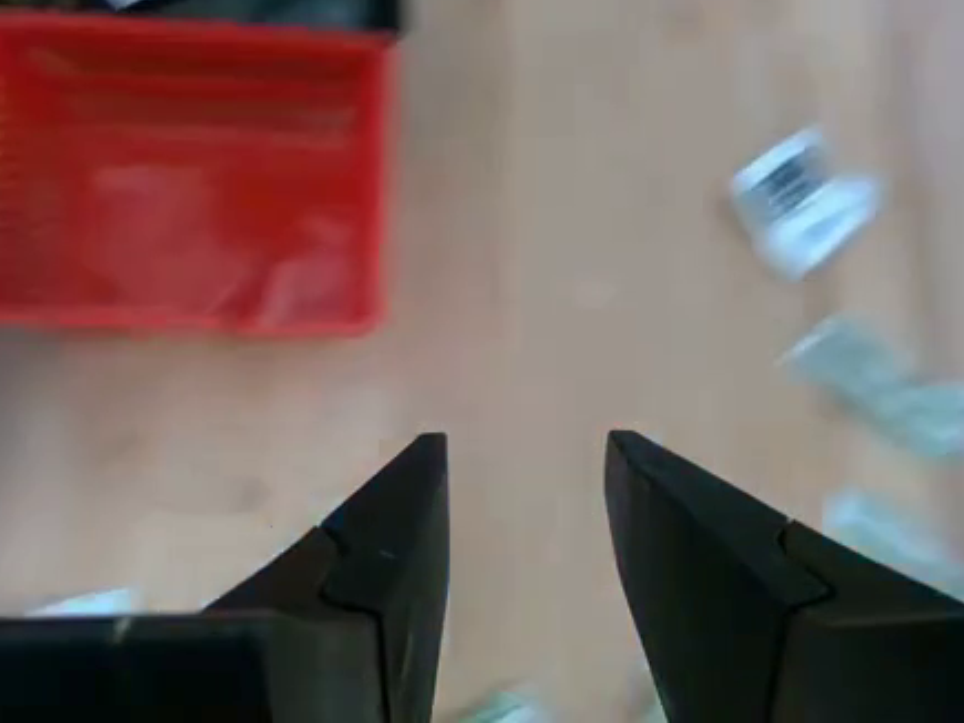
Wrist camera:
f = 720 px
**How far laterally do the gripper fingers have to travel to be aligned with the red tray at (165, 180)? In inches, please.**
left by 5.2

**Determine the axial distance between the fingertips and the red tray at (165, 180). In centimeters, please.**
20.5

